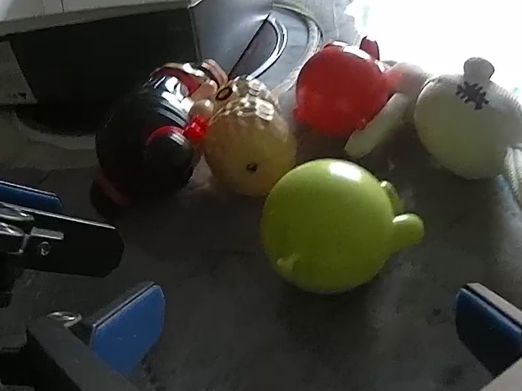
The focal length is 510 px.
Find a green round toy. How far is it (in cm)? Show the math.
Location: (325, 227)
Opposite edges: (289, 171), (374, 277)
Span in the image = sqrt((374 - 289)**2 + (277 - 171)**2) = 136 px
Physical span ~ 4.7 cm
Depth = focal length * physical span / span in the image = 510 * 4.7 / 136 = 17.6 cm
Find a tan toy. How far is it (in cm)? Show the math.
Location: (252, 139)
Opposite edges: (213, 175), (277, 109)
Span in the image = sqrt((277 - 213)**2 + (175 - 109)**2) = 92 px
Physical span ~ 4.1 cm
Depth = focal length * physical span / span in the image = 510 * 4.1 / 92 = 22.7 cm
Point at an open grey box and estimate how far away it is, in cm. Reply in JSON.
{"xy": [92, 23], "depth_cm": 29.2}
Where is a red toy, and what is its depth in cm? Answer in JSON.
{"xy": [340, 98], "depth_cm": 25.0}
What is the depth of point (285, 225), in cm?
17.2
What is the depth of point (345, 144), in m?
0.247
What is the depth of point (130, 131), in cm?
21.6
